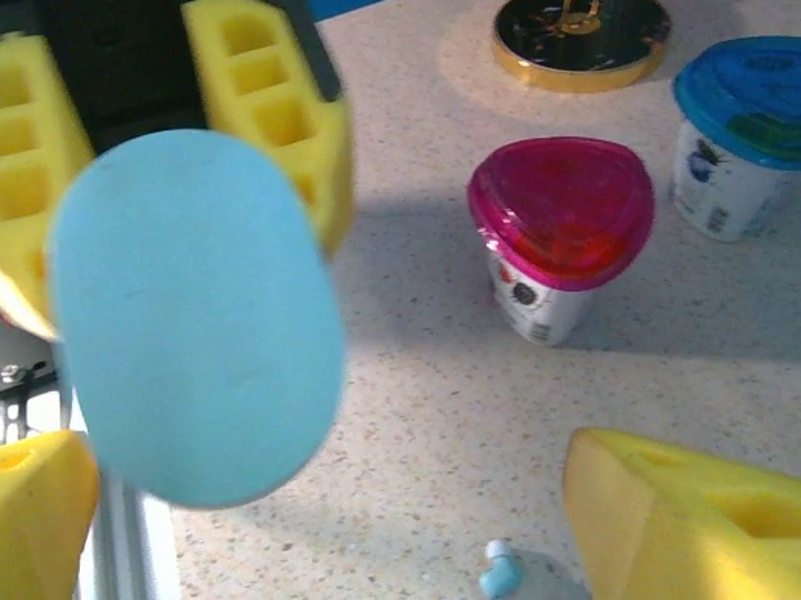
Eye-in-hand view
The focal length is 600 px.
> width of the lid seen at (560, 204)? Report lengths in cm. Leave out the unit.
9.0
> What depth does the camera see the blue-lidded cup seen at (741, 94) at? Report lengths in cm. Leave out the unit.
34.7
> The lid seen at (560, 204) is how far from the camera? Report lengths in cm. Leave out the unit.
31.5
